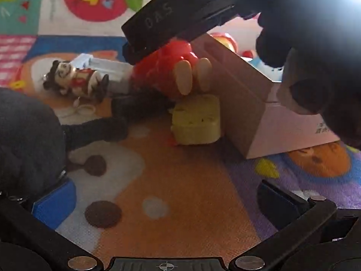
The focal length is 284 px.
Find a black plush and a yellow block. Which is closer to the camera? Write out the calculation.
Black plush: pixel (1, 143), depth ≈ 12.0 cm
Yellow block: pixel (196, 120), depth ≈ 21.5 cm
Comparison: 12.0 < 21.5
Closer: black plush
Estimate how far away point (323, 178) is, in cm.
21.2
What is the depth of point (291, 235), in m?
0.071
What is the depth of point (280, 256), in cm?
6.2
